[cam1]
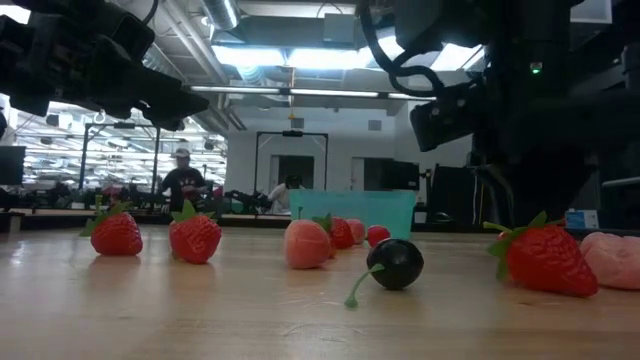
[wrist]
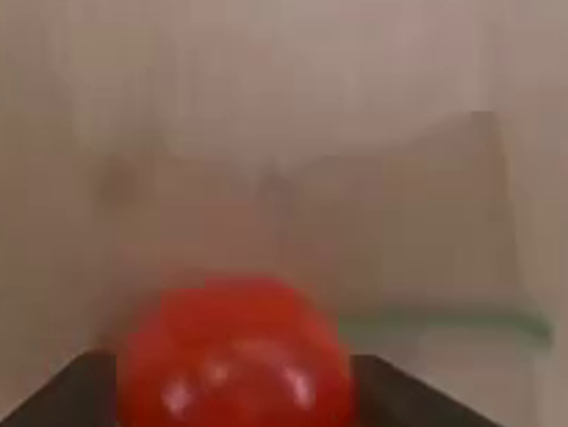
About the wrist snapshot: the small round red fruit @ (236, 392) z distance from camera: 93 mm
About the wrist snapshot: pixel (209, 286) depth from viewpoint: 104 mm
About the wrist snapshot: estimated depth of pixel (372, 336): 114 mm
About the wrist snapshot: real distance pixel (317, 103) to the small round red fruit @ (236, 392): 34 mm
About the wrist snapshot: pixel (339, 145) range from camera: 107 mm
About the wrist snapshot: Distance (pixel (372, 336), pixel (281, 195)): 22 mm
